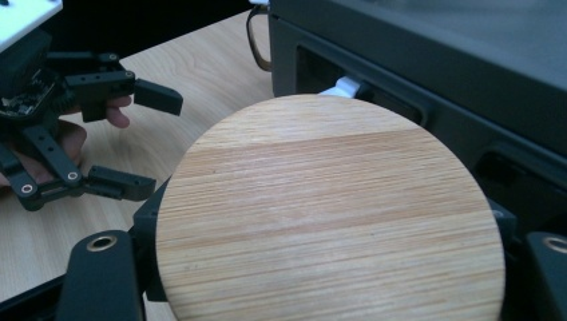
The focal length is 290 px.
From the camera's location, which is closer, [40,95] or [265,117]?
[265,117]

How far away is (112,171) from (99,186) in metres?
0.012

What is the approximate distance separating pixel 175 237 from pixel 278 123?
0.039 meters

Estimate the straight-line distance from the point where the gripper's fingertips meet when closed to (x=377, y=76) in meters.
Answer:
0.059

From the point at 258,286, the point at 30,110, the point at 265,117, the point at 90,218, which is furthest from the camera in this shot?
the point at 90,218

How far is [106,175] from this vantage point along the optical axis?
18.3cm

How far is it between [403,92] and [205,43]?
0.361m

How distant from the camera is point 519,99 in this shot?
0.297 ft

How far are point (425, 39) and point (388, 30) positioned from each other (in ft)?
0.052

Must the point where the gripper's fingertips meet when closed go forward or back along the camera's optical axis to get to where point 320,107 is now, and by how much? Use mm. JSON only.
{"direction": "back", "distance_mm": 28}

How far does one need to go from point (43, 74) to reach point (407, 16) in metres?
0.216

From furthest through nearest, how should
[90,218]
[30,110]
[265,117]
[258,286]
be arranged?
1. [90,218]
2. [30,110]
3. [265,117]
4. [258,286]

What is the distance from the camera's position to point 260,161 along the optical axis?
0.073 meters

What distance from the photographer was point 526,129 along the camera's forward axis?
0.093 meters

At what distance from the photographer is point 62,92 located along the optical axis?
194mm

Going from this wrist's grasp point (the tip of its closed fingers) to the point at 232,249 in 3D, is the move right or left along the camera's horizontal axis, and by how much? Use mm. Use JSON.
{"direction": "left", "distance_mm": 20}

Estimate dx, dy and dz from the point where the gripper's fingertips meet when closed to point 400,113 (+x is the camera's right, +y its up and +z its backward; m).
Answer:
(0.042, 0.029, -0.013)

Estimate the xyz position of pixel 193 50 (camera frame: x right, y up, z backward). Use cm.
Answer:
(-12.4, 15.5, -40.2)

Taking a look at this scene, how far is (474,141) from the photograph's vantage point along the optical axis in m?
0.108

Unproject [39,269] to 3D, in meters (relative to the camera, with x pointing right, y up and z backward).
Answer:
(-0.194, -0.086, -0.230)

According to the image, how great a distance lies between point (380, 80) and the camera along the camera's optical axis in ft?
0.417

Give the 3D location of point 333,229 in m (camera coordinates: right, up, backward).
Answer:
(0.011, -0.015, -0.063)

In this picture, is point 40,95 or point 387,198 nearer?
point 387,198

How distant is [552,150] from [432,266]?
68mm

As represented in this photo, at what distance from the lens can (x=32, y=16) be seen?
0.499 feet

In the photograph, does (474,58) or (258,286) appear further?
(474,58)

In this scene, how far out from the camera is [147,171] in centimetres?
26.8
